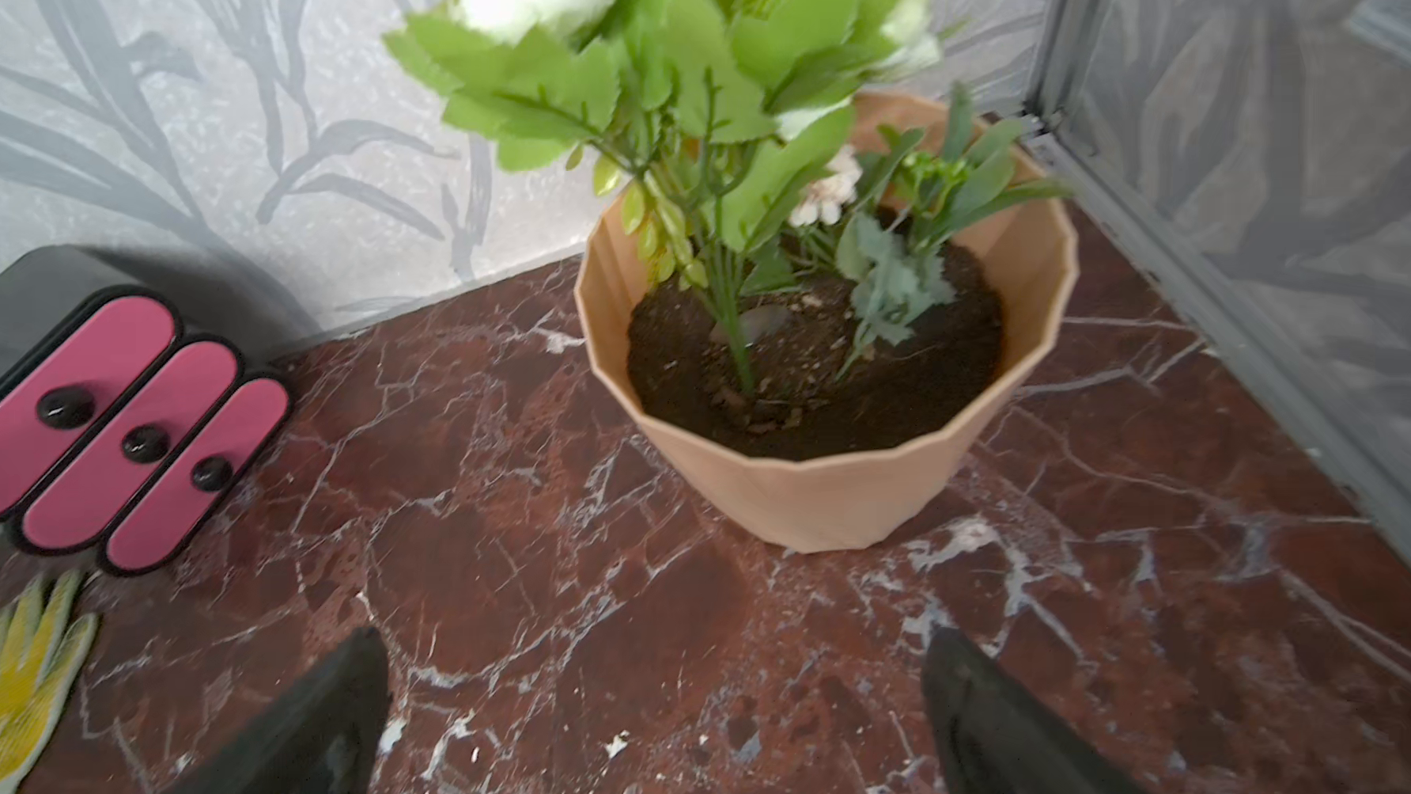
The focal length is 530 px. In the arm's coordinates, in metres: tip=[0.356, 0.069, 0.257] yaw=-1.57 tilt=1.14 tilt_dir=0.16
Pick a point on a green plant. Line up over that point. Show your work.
Green plant: at (886, 283)
Spot straight below the gripper: (799, 738)
Offset right in the picture ≈ 0.074 m
Offset up in the picture ≈ 0.137 m
Picture right, in the arm's axes = (cos(yaw), sin(yaw)) = (cos(-1.57), sin(-1.57)) = (0.001, -1.000)
Picture up, in the arm's axes = (-sin(yaw), cos(yaw)) = (1.000, 0.001)
Move = offset right · picture right + offset up · picture up = 0.074 · (0.001, -1.000) + 0.137 · (1.000, 0.001) = (0.137, -0.074) m
New position = tip + move = (0.356, 0.069) + (0.137, -0.074) = (0.493, -0.005) m
Length of the move = √(0.137² + (-0.074)²) = 0.156 m
Lined up already (within 0.02 m)? 0.156 ≥ 0.02, so no
